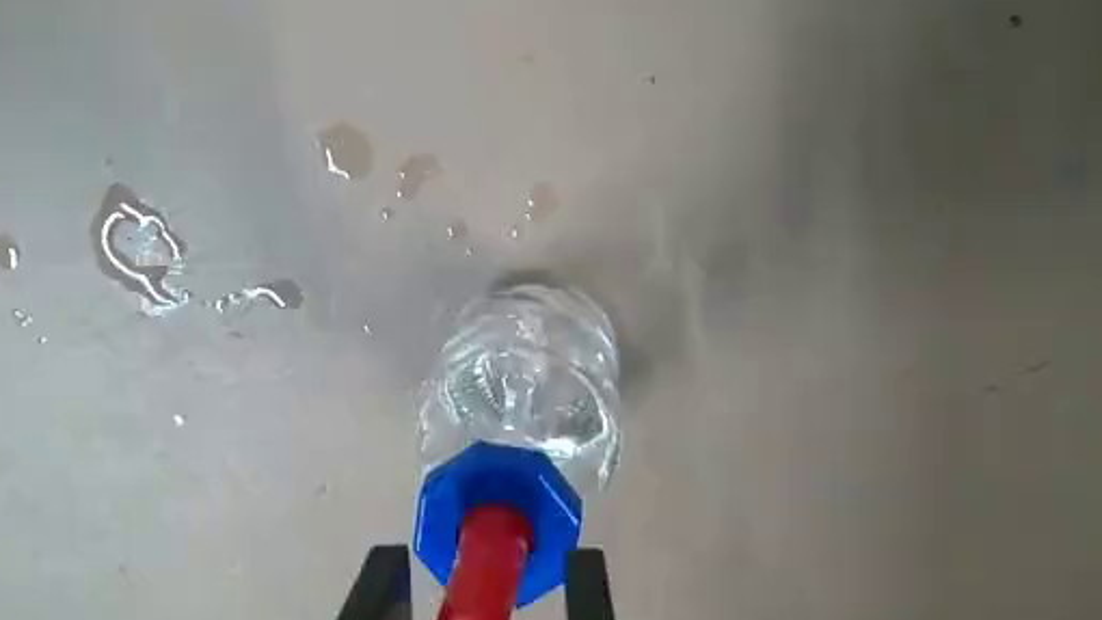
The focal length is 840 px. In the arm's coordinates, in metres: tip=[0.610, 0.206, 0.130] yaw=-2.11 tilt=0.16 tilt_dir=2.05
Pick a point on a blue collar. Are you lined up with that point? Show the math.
Blue collar: pixel (547, 502)
Going straight down, the gripper lands at: (490, 588)
Offset right in the picture ≈ 0.009 m
Offset up in the picture ≈ 0.007 m
Picture right, in the arm's axes = (cos(yaw), sin(yaw)) = (cos(-2.11), sin(-2.11)) = (-0.513, -0.858)
Picture up, in the arm's axes = (-sin(yaw), cos(yaw)) = (0.858, -0.513)
Move = offset right * picture right + offset up * picture up = 0.009 * (-0.513, -0.858) + 0.007 * (0.858, -0.513) = (0.001, -0.011) m
Goal = tip + move = (0.610, 0.206) + (0.001, -0.011) = (0.611, 0.195) m
Length of the move = sqrt(0.001^2 + (-0.011)^2) = 0.011 m
Lined up (within 0.02 m)? 0.011 < 0.02, so yes
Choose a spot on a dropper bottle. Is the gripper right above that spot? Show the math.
Dropper bottle: pixel (523, 379)
Going straight down, the gripper lands at: (490, 588)
Offset right in the picture ≈ 0.000 m
Offset up in the picture ≈ 0.018 m
Picture right, in the arm's axes = (cos(yaw), sin(yaw)) = (cos(-2.11), sin(-2.11)) = (-0.513, -0.858)
Picture up, in the arm's axes = (-sin(yaw), cos(yaw)) = (0.858, -0.513)
Move = offset right * picture right + offset up * picture up = 0.000 * (-0.513, -0.858) + 0.018 * (0.858, -0.513) = (0.015, -0.009) m
Goal = tip + move = (0.610, 0.206) + (0.015, -0.009) = (0.625, 0.197) m
Length of the move = sqrt(0.015^2 + (-0.009)^2) = 0.017 m
Lined up (within 0.02 m)? 0.017 < 0.02, so yes
